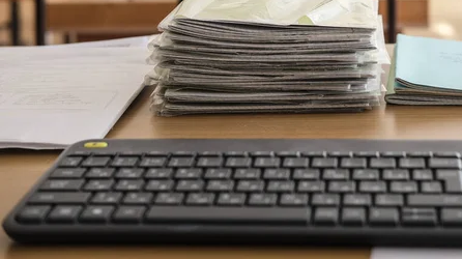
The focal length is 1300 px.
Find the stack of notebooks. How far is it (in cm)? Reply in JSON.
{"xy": [268, 49], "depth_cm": 117.6}
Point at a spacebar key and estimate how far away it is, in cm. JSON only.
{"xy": [228, 214], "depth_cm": 94.2}
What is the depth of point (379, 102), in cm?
121.3
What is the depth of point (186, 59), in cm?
118.4
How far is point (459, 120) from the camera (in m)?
1.161
